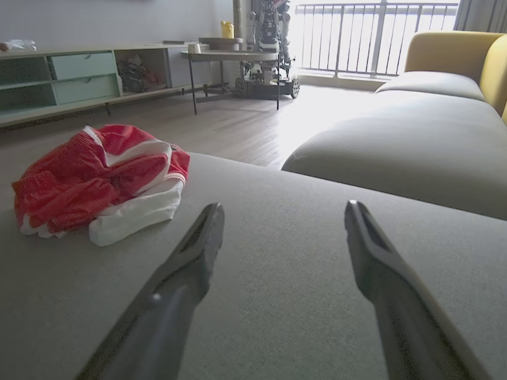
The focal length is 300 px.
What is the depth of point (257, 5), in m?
3.897
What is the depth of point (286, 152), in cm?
175.2
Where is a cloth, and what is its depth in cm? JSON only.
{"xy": [104, 183], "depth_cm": 37.7}
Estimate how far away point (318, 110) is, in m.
2.718
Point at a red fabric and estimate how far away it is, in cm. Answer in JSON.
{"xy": [69, 186], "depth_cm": 35.6}
